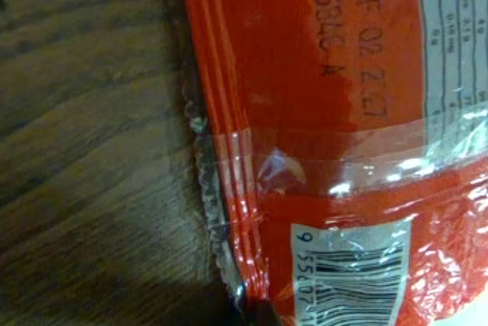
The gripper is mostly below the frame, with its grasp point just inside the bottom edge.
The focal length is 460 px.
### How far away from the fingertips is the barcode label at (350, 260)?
0.026m

